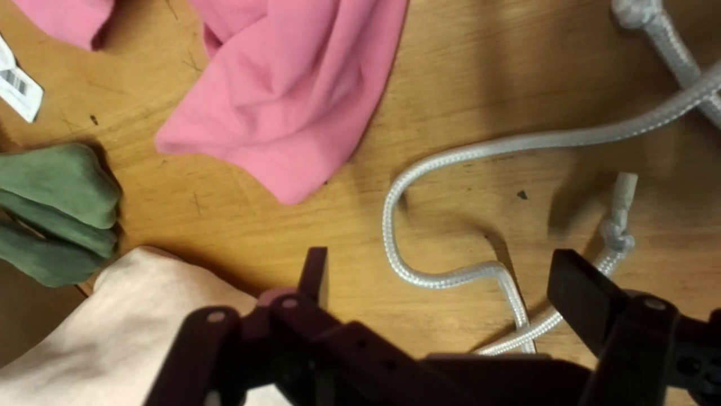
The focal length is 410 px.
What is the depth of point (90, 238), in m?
0.282
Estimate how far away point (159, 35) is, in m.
0.193
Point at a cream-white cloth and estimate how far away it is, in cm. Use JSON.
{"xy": [152, 310], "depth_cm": 25.2}
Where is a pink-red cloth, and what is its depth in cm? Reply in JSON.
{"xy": [292, 96], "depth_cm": 15.8}
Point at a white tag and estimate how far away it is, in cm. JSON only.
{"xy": [22, 95], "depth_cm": 24.8}
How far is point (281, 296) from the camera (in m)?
0.116
